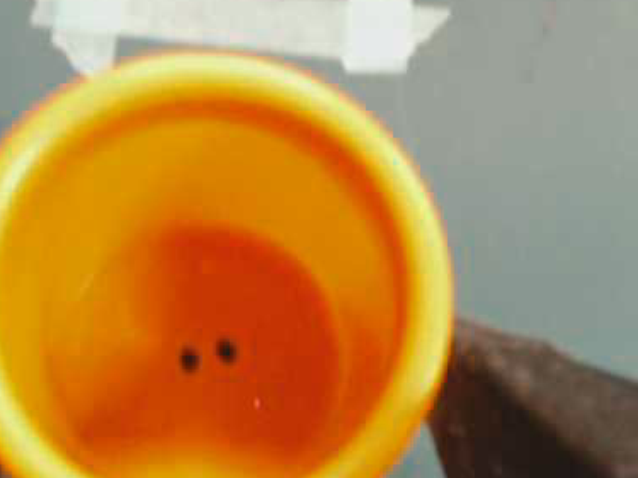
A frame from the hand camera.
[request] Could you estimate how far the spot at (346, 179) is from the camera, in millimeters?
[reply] roughly 117 mm
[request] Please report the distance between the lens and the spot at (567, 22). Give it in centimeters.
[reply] roughly 18.2 cm
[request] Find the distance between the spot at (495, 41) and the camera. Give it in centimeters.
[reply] roughly 18.0 cm
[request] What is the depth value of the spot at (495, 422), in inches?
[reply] roughly 4.5 in
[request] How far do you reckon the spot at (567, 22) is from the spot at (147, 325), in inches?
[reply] roughly 3.5 in
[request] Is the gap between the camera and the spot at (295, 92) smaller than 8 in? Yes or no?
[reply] yes
